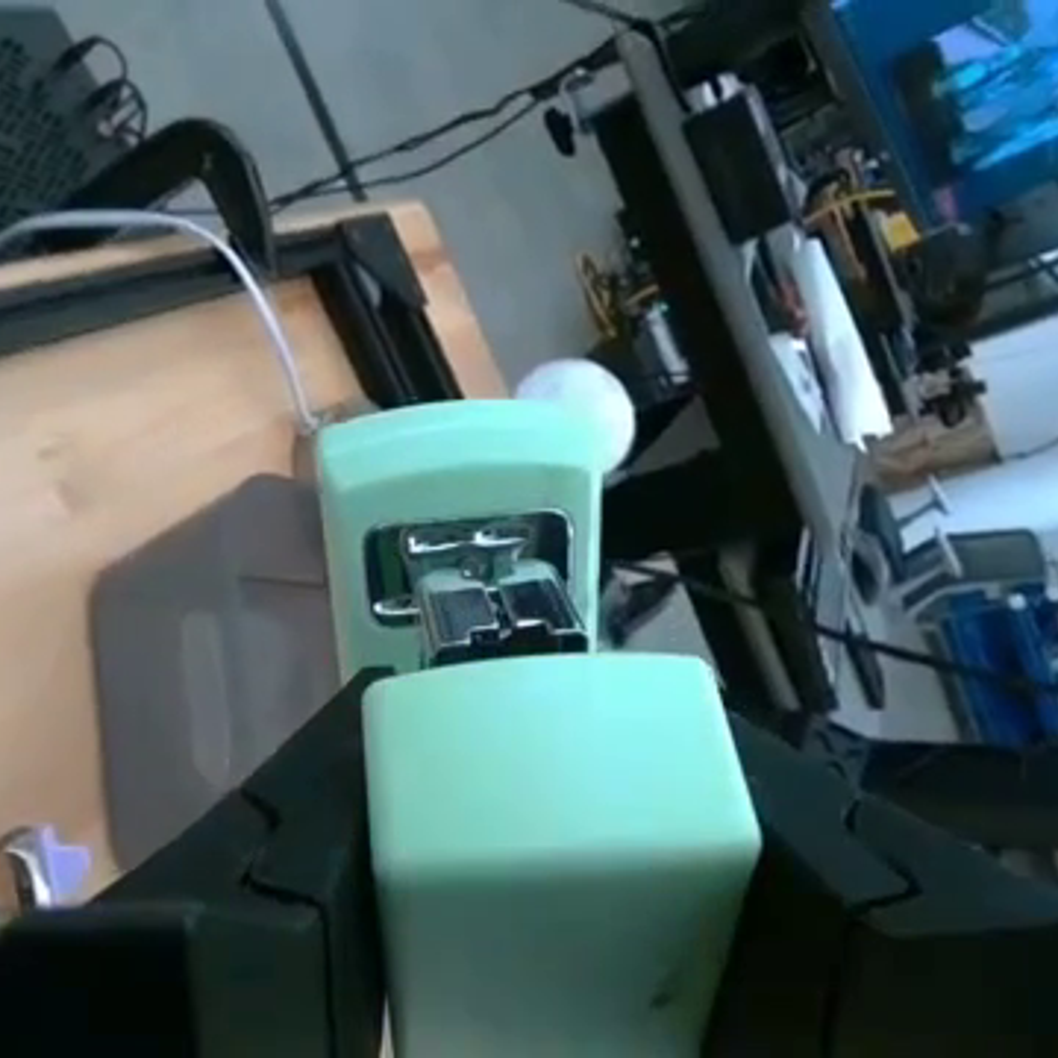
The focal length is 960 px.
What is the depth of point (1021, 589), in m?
4.283
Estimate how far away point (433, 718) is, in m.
0.078
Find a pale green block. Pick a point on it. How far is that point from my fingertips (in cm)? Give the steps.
Where the fingertips would meet: at (513, 705), depth ~ 11.0 cm
Pale green block: at (565, 821), depth ~ 7.0 cm
Ahead = object depth - fingertip depth = 7.0 - 11.0 = -4.0 cm
Right of the fingertips ~ 0.0 cm
Down from the fingertips ~ 0.2 cm
Distance = sqrt(ahead**2 + right**2 + down**2) = sqrt((-4.0)**2 + 0.0**2 + 0.2**2) = 4.0 cm
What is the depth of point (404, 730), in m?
0.077
